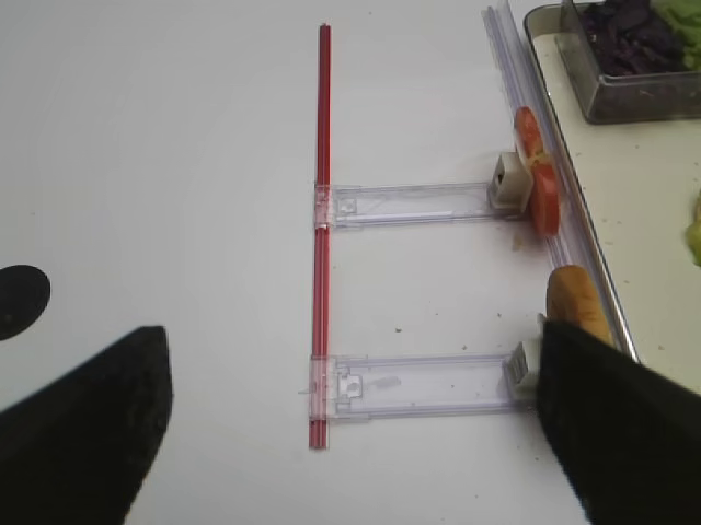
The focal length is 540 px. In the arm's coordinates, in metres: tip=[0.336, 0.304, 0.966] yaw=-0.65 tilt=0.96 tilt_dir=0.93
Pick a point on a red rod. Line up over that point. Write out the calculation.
Red rod: at (320, 319)
Going straight down, the gripper lands at: (359, 499)
Gap right in the image ≈ -0.025 m
Gap up in the image ≈ 0.108 m
Image right, in the arm's axes = (cos(yaw), sin(yaw)) = (cos(-0.65), sin(-0.65)) = (0.796, -0.605)
Image up, in the arm's axes = (-sin(yaw), cos(yaw)) = (0.605, 0.796)
Move = gap right × image right + gap up × image up = -0.025 × (0.796, -0.605) + 0.108 × (0.605, 0.796) = (0.045, 0.101) m
Goal = tip + move = (0.336, 0.304) + (0.045, 0.101) = (0.381, 0.405) m
Distance to move = √(0.045² + 0.101²) = 0.111 m
Already lined up (within 0.02 m)? 0.111 ≥ 0.02, so no
